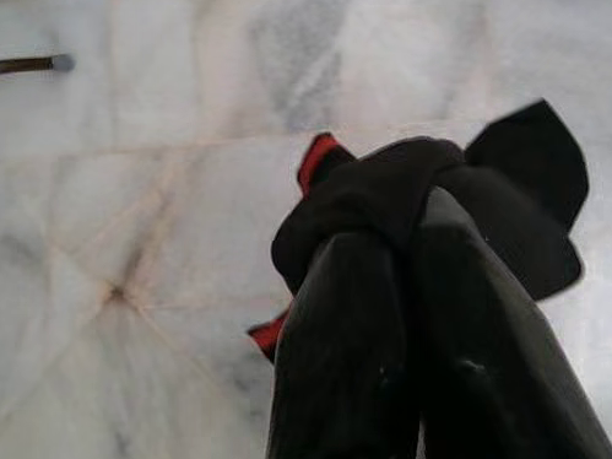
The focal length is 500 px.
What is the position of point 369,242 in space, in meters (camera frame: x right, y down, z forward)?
(0.009, 0.002, 0.070)

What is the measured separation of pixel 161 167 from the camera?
2.461 ft

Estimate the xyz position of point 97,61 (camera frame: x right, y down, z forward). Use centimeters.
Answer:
(-34.3, -27.6, 81.9)

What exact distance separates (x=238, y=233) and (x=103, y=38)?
420mm

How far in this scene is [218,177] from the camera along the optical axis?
28.29 inches

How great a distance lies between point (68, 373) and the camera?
76.2 cm

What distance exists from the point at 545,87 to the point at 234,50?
43.9cm

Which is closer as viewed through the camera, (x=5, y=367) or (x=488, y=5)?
(x=488, y=5)

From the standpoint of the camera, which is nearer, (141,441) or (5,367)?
(141,441)

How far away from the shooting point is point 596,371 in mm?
561

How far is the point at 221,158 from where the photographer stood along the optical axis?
0.721 m

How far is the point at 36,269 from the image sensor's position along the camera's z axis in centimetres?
80.7

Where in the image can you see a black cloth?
[393,182]

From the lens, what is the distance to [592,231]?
576mm

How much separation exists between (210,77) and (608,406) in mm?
682

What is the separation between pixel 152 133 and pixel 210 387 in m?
0.386

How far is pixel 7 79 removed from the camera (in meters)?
0.865

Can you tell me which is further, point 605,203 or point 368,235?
point 605,203
